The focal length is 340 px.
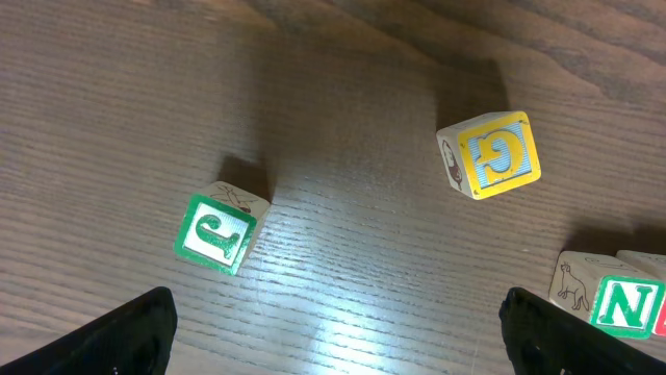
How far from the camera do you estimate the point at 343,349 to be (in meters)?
0.189

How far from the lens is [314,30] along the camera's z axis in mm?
159

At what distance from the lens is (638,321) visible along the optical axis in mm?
152

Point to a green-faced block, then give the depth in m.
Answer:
[215,234], 0.145 m

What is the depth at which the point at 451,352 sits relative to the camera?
18.9cm

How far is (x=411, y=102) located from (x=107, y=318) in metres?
0.144

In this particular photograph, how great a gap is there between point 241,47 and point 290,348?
161 mm

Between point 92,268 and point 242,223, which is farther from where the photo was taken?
point 92,268

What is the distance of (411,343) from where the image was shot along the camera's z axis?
0.188 m

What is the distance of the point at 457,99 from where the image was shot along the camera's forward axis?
6.47 inches

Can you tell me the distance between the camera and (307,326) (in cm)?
18.7

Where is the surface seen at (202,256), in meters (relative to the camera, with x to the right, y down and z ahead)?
(-0.058, 0.030, 0.147)

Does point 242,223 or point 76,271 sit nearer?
point 242,223

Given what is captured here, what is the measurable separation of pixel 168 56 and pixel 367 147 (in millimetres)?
106

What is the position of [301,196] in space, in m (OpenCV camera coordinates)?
(-0.018, 0.004, 0.173)

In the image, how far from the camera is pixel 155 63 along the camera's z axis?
162 millimetres

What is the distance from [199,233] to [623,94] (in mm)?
211
